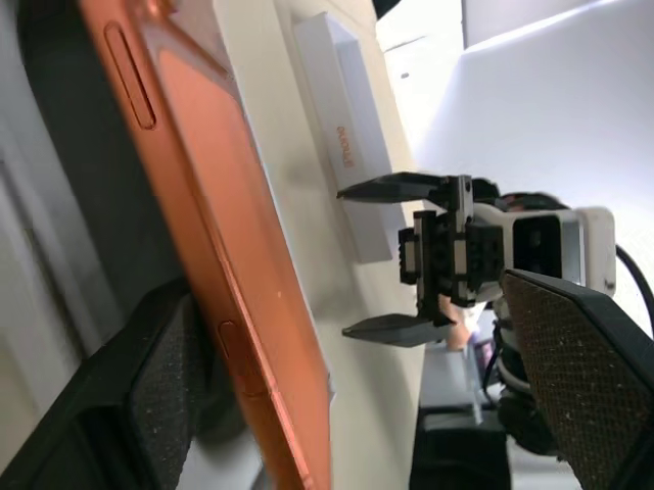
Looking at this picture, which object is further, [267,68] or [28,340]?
[267,68]

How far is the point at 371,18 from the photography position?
25.34 inches

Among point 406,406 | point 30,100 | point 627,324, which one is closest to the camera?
point 627,324

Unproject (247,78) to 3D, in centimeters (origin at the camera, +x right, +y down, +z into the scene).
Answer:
(-4.3, -9.1, 21.6)

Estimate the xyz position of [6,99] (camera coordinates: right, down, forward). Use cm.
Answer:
(-6.6, -3.0, 8.2)

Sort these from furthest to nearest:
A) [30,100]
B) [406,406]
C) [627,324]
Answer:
[406,406] → [30,100] → [627,324]

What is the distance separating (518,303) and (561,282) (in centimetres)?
1.3

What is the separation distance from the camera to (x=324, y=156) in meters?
0.303

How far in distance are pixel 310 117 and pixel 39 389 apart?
0.818 feet

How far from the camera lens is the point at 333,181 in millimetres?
310

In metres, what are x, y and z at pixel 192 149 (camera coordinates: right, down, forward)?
(-0.025, -0.018, 0.074)

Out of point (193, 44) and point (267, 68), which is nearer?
point (193, 44)

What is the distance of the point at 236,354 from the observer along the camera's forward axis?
0.079 metres

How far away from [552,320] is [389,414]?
26.3 centimetres

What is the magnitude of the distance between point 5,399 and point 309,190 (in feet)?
0.668

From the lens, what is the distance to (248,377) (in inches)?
3.21

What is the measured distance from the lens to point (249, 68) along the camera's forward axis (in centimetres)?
22.0

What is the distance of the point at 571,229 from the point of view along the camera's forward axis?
0.192 m

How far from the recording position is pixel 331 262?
268 millimetres

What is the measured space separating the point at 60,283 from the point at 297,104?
221mm

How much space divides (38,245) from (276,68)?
21.1 cm

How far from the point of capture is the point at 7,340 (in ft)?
0.244
